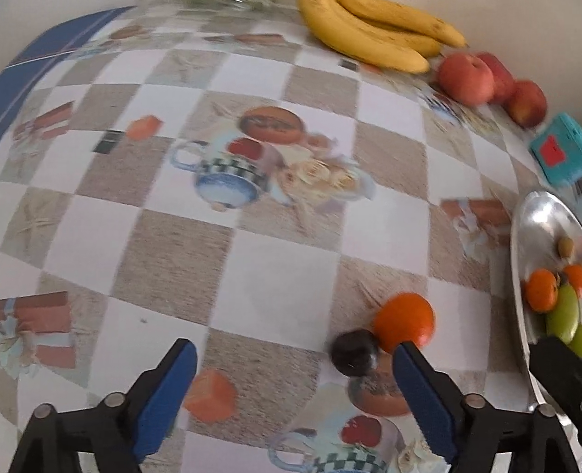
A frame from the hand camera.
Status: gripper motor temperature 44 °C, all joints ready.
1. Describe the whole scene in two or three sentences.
A table is covered with a beige and white checkered cloth printed with leafy sprigs, cups and other kitchen motifs. Two black gripper fingers reach in from the bottom, near an orange fruit and a dark round one. More fruit lies along the top edge, and a bowl holding several pieces of fruit is partly visible on the right.
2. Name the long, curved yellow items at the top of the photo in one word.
Bananas
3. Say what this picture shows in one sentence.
A robot gripper is poised over a checkered tablecloth with a small orange fruit and a dark round fruit just beyond its fingers.
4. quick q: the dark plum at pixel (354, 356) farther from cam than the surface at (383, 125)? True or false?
False
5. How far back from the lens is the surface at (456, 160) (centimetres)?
Approx. 23 cm
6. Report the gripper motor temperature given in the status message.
44 °C
